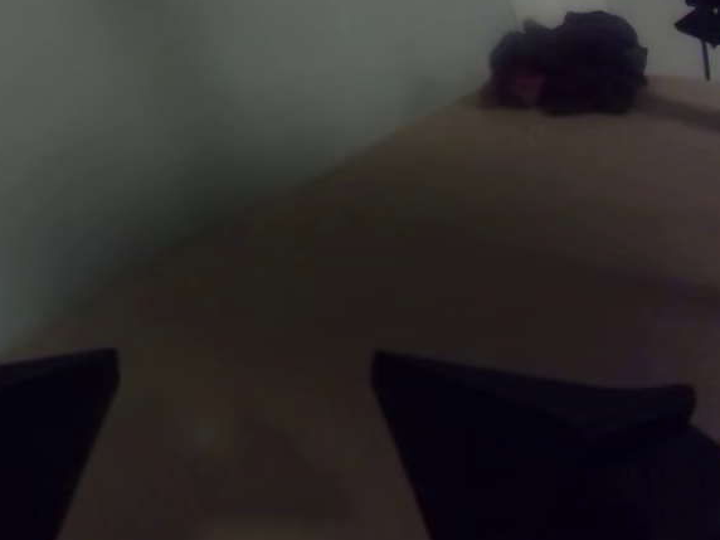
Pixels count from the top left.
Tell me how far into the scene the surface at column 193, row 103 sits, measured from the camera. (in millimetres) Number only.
610
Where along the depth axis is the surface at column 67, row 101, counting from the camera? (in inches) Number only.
19.1
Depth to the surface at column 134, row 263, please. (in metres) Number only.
0.625
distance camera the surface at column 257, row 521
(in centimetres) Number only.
17.1
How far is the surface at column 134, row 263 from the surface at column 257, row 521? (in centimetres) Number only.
56.8
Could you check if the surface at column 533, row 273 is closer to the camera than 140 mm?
nope
